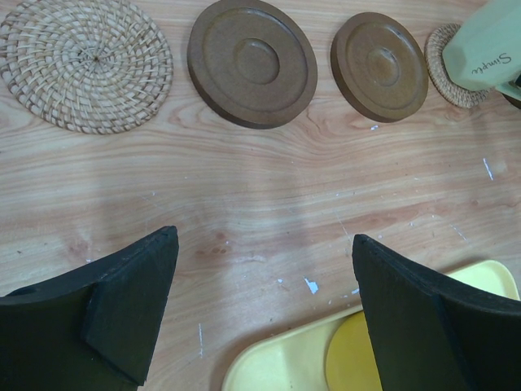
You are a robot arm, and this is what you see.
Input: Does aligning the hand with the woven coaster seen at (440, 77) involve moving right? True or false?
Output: true
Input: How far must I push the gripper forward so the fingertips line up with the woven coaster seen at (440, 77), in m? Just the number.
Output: 0.238
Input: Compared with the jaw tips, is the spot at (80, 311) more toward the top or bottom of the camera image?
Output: bottom
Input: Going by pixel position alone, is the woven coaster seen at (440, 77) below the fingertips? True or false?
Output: false
